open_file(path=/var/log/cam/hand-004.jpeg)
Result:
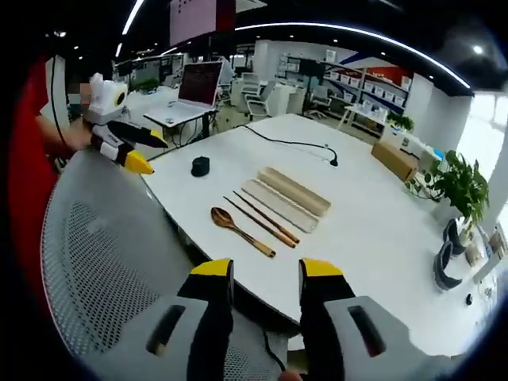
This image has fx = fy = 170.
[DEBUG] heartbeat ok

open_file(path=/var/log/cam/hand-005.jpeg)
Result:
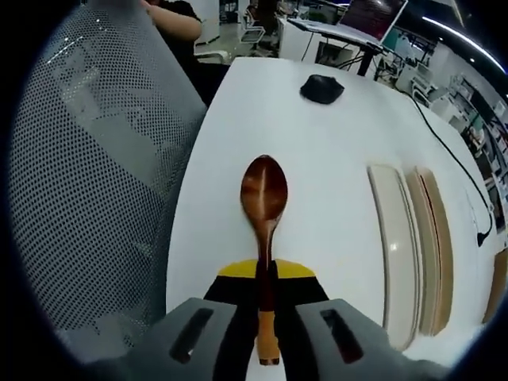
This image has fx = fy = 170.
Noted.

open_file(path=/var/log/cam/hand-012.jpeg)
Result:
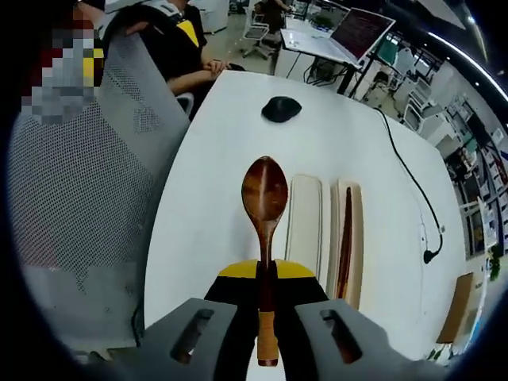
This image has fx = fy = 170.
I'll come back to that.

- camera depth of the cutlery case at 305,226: 0.25m
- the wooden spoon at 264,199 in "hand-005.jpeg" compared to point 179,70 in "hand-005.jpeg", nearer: the wooden spoon at 264,199 in "hand-005.jpeg"
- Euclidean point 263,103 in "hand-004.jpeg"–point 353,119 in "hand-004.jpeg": 3.59m
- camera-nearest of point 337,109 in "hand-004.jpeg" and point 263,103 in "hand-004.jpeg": point 263,103 in "hand-004.jpeg"
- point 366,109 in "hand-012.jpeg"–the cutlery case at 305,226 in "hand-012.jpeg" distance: 0.51m
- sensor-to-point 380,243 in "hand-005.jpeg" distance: 0.13m
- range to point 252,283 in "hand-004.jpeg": 0.28m
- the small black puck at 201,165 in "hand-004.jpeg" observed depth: 0.51m
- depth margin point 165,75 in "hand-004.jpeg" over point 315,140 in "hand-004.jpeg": 3.01m
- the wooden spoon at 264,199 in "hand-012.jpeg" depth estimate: 0.14m
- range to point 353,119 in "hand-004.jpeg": 4.56m
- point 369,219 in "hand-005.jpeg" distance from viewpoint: 0.14m
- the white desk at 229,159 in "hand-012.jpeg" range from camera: 0.28m
